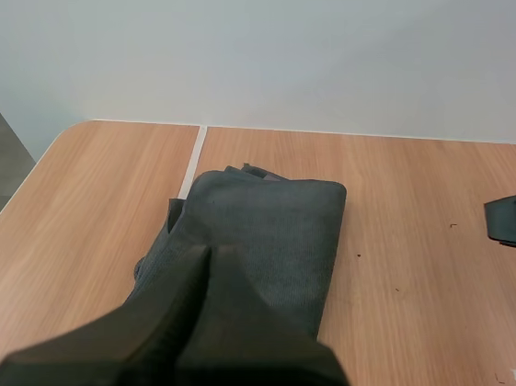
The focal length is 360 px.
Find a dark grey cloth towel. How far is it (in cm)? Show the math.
Pixel: (282, 223)
Endpoints: (163, 226), (333, 261)
Span in the image = sqrt((333 - 163)**2 + (261 - 226)**2) = 174 px
Real span ~ 17.9 cm
Distance = focal length * real span / span in the image = 360 * 17.9 / 174 = 37.0 cm
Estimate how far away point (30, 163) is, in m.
1.499
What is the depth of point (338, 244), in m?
0.369
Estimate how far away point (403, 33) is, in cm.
39.6
